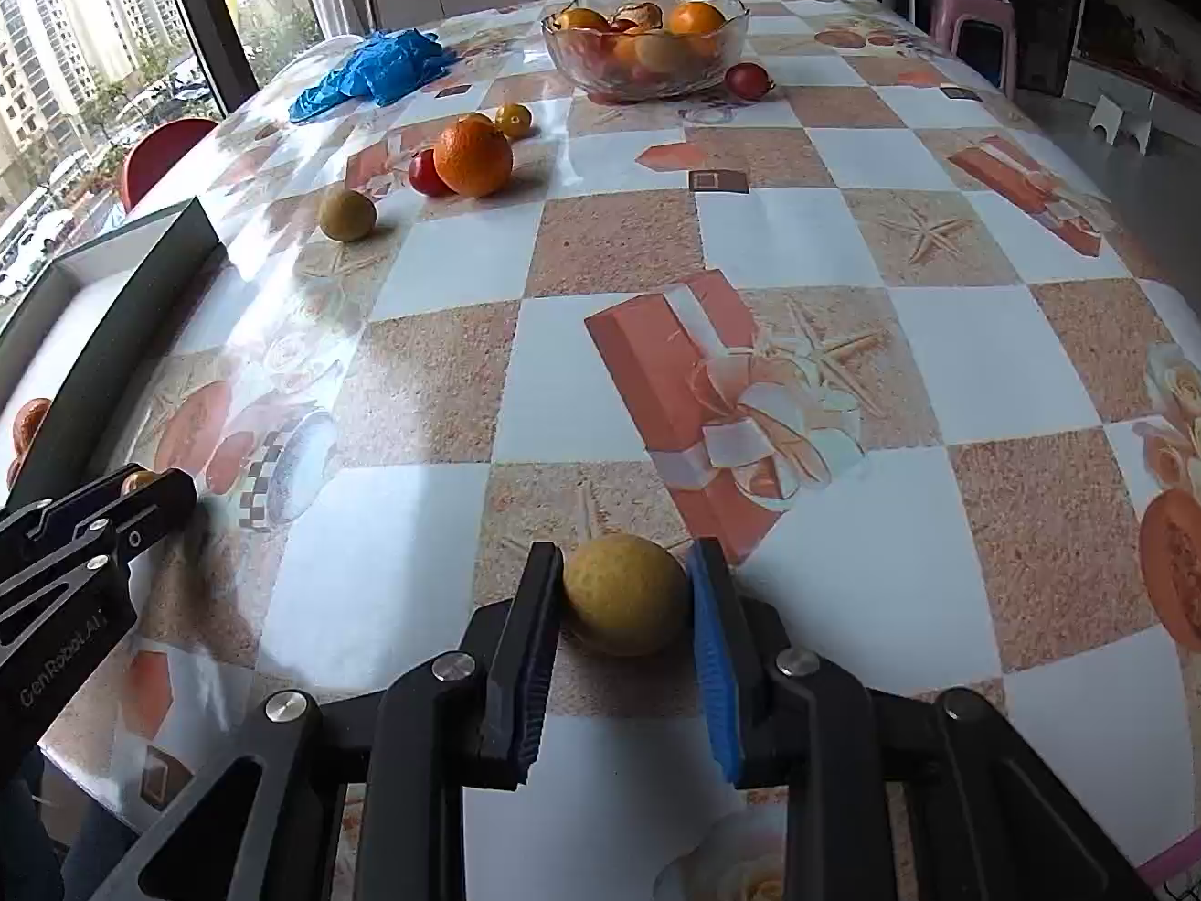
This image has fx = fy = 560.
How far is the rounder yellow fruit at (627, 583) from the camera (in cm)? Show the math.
True size ≈ 2.4 cm
Opposite edges: (627, 534), (627, 656)
Size in pixels = 656 - 534 = 122 px
Distance from the camera = focal length · true size / size in pixels = 560 · 2.4 / 122 = 11.0 cm
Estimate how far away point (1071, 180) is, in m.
0.202
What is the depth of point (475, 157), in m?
0.215
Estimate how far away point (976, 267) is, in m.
0.176
